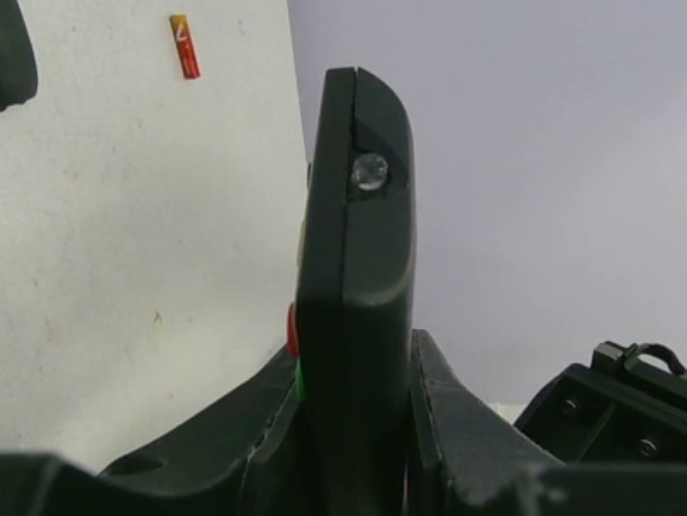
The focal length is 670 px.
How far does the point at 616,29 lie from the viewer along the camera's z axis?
748mm

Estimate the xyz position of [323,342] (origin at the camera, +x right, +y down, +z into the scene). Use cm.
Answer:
(-0.2, 1.0, 7.8)

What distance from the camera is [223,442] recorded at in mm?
82

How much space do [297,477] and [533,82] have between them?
0.76m

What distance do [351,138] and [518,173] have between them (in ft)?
2.42

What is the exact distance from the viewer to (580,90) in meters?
0.77

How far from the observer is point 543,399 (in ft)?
0.75

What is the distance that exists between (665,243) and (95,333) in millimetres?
677

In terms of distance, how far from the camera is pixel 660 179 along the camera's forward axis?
76.8cm

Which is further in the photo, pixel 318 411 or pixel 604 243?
pixel 604 243

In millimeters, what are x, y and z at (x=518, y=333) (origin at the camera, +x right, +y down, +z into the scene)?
(221, 95, 830)

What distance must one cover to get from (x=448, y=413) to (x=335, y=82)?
0.05m

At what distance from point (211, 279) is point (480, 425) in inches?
16.66

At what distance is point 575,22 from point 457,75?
0.15 m

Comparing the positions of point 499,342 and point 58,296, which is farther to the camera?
point 499,342

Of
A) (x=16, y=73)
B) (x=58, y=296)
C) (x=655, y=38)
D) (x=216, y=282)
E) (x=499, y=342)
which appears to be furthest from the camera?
(x=499, y=342)

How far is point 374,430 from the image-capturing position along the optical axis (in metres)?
0.09

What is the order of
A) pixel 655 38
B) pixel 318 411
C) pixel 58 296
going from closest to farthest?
1. pixel 318 411
2. pixel 58 296
3. pixel 655 38

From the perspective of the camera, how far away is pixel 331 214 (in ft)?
0.28

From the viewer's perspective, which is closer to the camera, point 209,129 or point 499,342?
point 209,129

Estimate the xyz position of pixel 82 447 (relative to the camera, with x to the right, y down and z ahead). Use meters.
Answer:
(-0.124, 0.090, 0.324)

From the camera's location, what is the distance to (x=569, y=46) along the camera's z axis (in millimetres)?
761

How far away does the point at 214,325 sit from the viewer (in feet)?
1.62
